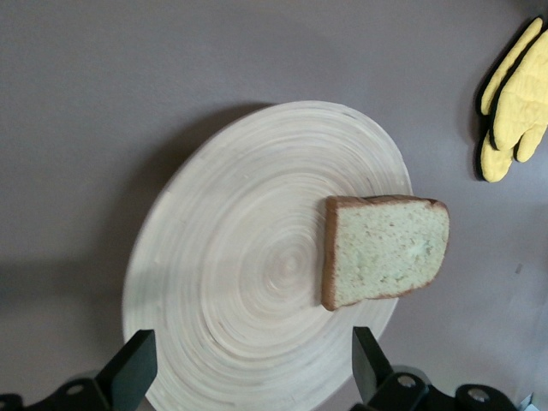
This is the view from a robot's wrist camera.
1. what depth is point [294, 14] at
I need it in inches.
10.9 in
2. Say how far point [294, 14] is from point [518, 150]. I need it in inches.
17.6 in
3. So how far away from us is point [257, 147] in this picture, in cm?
24.6 cm
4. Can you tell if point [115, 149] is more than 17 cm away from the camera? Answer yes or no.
yes
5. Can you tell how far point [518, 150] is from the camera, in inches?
20.5 in
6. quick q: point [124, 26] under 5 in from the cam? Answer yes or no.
no
